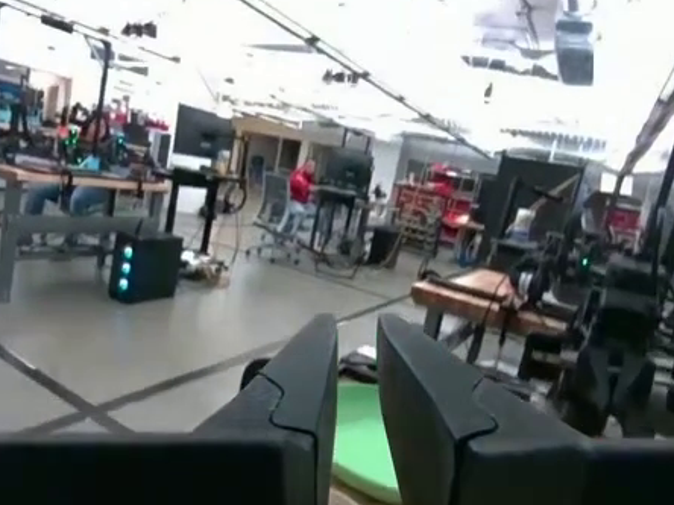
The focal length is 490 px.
1. Going by depth from the camera, is the spot at 377,401 the nearer one relative to the spot at 401,153?
yes
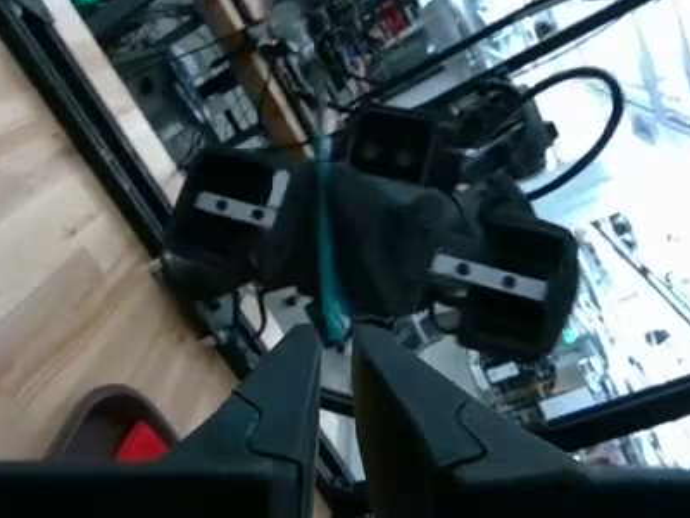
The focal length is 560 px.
2. Going by depth from the camera, is the spot at 388,164 the nearer one relative to the spot at 464,468?
no
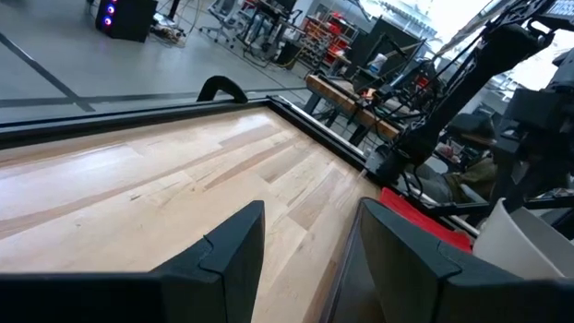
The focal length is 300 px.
3. Going by depth from the camera, is the spot at 296,112 the nearer one relative to the spot at 308,293?
no
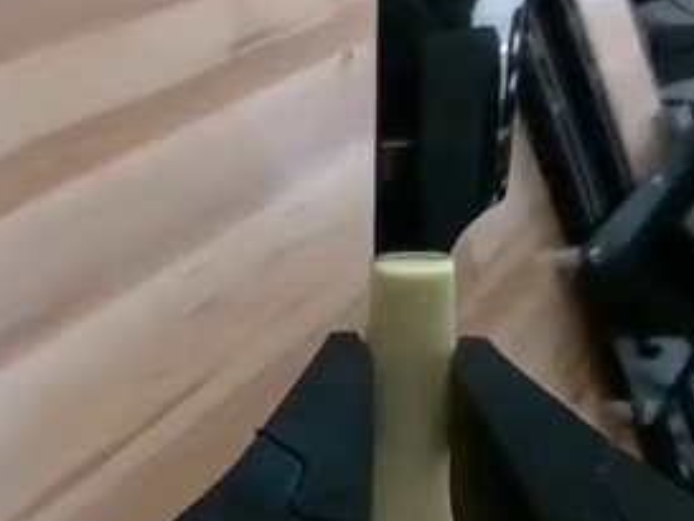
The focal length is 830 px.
4. Going by depth from the camera, is the spot at 24,339 the nearer one relative to the spot at 415,405?
no
